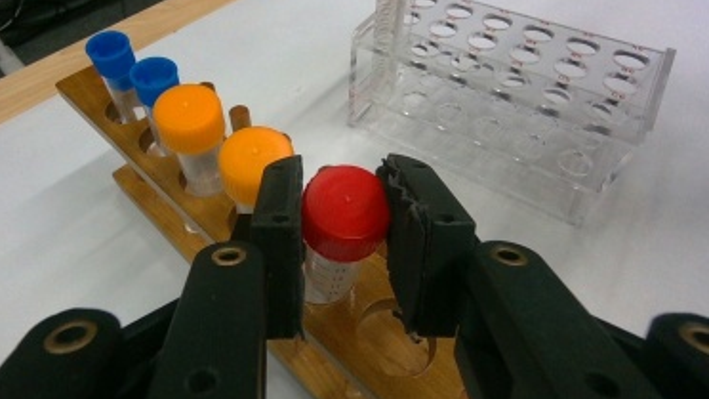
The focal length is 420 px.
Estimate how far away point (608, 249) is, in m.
0.226
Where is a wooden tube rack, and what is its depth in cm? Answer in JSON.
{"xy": [359, 363], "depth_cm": 11.4}
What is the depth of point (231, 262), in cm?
6.5
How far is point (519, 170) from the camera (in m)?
0.240
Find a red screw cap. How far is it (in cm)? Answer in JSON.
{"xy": [345, 210], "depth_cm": 8.3}
